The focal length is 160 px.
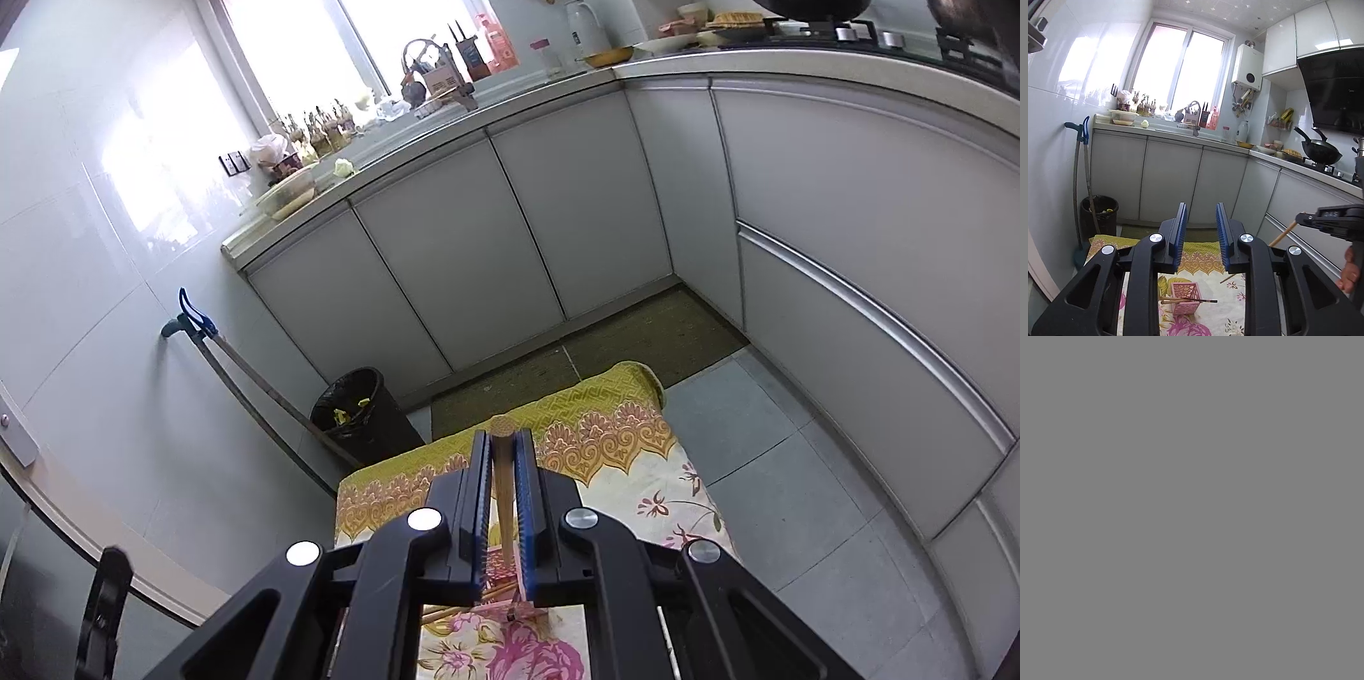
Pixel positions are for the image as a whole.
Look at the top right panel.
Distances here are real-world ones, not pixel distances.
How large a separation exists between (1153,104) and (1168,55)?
66.3 centimetres

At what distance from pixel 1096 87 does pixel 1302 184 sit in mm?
1357

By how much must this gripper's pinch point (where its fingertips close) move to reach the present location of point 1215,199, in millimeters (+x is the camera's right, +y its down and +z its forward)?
(153, 222, 1165)

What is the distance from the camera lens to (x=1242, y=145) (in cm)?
154.8

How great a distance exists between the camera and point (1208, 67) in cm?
165.1

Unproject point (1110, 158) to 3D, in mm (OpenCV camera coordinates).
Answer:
(-596, -62, 991)

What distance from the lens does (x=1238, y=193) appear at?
1.344 metres

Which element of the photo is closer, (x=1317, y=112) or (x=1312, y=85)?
(x=1312, y=85)

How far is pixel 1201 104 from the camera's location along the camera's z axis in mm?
1726

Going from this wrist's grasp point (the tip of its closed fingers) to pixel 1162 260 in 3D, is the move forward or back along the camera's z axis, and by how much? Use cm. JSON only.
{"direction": "back", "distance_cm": 6.7}

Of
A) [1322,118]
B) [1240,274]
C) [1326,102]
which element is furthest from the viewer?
[1322,118]

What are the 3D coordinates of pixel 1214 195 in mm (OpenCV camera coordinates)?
(146, 226, 1283)

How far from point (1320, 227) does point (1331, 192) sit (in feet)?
1.922

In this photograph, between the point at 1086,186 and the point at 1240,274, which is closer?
the point at 1240,274

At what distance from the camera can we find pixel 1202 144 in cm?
113.3

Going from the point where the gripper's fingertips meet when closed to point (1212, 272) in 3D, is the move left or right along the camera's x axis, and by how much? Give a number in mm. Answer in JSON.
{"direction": "right", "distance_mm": 57}

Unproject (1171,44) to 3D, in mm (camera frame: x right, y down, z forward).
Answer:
(-310, -1487, 1480)

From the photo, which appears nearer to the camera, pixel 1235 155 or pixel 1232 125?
pixel 1235 155

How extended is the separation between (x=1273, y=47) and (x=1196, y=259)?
1910 mm

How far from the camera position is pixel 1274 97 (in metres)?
1.469

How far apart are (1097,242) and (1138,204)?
60.9 cm

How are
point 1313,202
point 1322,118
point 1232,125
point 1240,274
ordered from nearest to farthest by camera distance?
point 1240,274 → point 1313,202 → point 1322,118 → point 1232,125

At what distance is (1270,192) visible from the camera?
38.38 inches

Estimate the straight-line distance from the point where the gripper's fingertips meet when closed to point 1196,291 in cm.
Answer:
38.7

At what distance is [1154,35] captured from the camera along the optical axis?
4.585 feet

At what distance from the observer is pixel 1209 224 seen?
1.358 metres

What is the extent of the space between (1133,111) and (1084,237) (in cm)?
122.9
